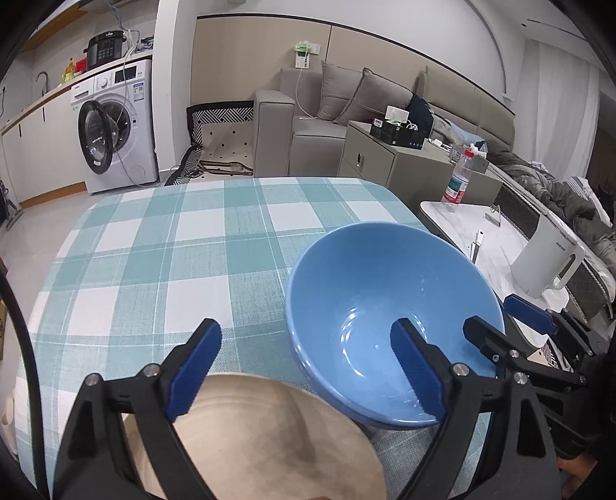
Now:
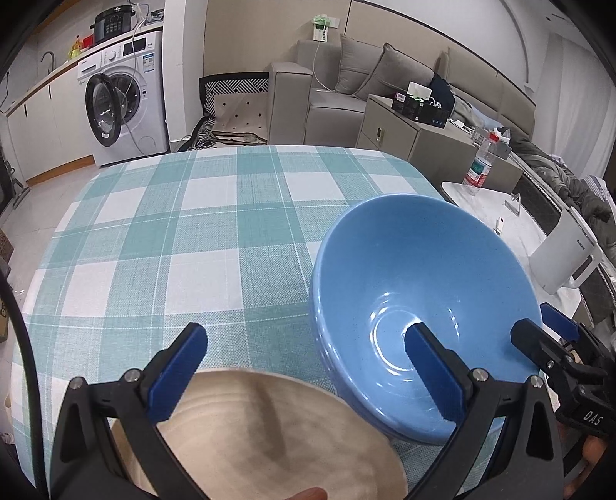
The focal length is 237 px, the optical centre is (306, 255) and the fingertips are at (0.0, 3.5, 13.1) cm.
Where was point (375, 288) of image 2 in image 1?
[346, 305]
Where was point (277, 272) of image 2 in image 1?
[262, 295]
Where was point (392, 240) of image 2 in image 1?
[359, 263]
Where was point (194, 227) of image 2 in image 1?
[187, 256]
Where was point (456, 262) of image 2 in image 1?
[420, 278]
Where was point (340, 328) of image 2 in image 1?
[314, 341]
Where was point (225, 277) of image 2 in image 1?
[217, 300]
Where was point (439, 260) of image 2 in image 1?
[405, 278]
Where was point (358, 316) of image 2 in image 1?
[331, 329]
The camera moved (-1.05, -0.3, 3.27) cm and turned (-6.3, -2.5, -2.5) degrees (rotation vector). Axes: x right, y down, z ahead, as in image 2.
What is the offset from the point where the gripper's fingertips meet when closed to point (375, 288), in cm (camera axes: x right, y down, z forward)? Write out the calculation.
Match in image 1: (346, 305)
Lens distortion: small
Without the rotation = (346, 305) rotated by (6.3, 2.5, 2.5) degrees = (354, 280)
Parallax in x = 354 - 375 = -21 px
Pixels from centre = 354 - 306 = 48 px
Depth = (focal length * move right - pixels from centre * move ahead) / parallax = (237 * (-1.05) - 48 * 3.27) / (-21) = (-248.85 - 156.96) / (-21) = -405.81 / (-21) = 19.3 cm
Right of the camera: about 5.8 cm
Down from the camera: about 2.8 cm
Offset = (right, down, depth) - fingertips = (5.8, 2.8, 19.3) - (0.0, 3.5, 13.1) = (5.8, -0.7, 6.2) cm
If I closed now, would that point be between the fingertips? no
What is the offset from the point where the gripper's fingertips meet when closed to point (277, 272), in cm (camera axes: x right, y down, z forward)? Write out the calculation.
Match in image 1: (262, 295)
Lens distortion: small
Without the rotation = (262, 295) rotated by (6.3, 2.5, 2.5) degrees = (272, 267)
Parallax in x = 272 - 277 = -5 px, too small to triangulate
Estimated depth: about 23.2 cm
Right of the camera = (x - centre x) * depth / focal length = (277 - 306) * 23.2 / 237 = -2.8 cm
Down from the camera = (y - centre y) * depth / focal length = (272 - 255) * 23.2 / 237 = 1.7 cm
Offset = (right, down, depth) - fingertips = (-2.8, 1.7, 23.2) - (0.0, 3.5, 13.1) = (-2.8, -1.8, 10.1) cm
If I closed now, would that point be between the fingertips? no
